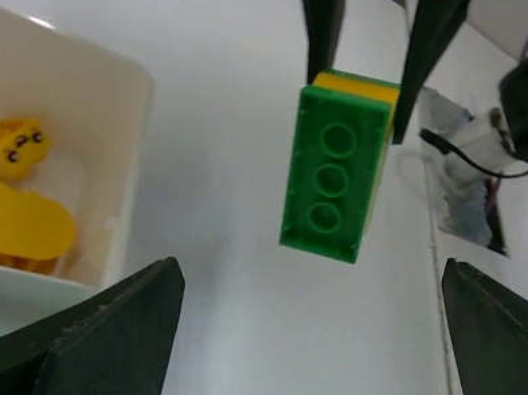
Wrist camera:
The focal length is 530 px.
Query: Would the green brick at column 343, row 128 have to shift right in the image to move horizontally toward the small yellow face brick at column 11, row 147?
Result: no
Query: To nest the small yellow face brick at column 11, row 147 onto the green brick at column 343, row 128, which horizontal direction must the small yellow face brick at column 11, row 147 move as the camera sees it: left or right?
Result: right
